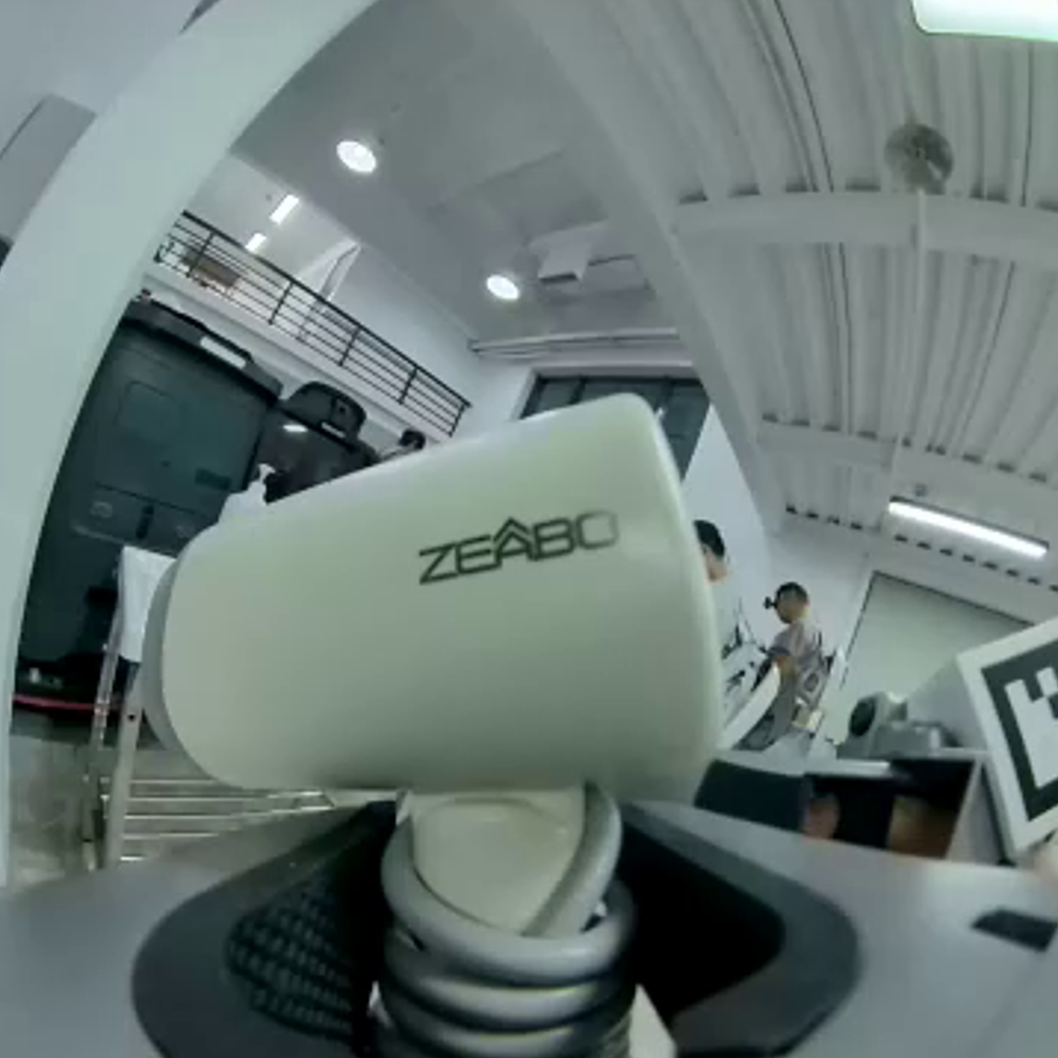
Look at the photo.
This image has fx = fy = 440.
the barrel camera distance ... 81 mm.
the barrel width across ... 72 mm.
